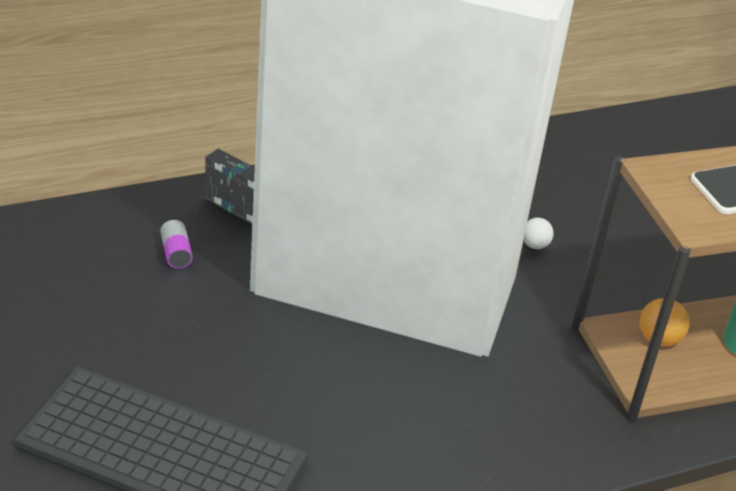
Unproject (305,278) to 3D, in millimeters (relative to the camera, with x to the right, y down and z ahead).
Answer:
(-79, 42, 1651)

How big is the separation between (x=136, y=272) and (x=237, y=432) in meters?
0.317

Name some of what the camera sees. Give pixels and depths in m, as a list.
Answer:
- battery [176, 244]: 1.706 m

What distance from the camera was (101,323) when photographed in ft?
5.341

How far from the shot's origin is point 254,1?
161.87 inches

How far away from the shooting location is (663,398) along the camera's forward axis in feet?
5.228

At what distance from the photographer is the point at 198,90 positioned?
12.135 ft

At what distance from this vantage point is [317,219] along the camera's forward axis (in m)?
1.586

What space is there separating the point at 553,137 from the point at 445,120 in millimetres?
618

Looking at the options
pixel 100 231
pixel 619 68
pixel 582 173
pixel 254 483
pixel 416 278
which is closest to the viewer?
pixel 254 483

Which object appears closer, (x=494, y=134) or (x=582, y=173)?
(x=494, y=134)

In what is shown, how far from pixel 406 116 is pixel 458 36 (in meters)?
0.122

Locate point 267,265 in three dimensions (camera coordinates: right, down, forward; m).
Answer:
(-0.128, 0.025, 1.657)

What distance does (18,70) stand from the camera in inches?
145.54

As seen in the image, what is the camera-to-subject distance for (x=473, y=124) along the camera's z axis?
1437mm

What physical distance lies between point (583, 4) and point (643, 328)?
2.803 m

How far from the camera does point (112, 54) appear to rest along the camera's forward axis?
3.806 metres

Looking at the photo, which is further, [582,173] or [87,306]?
[582,173]
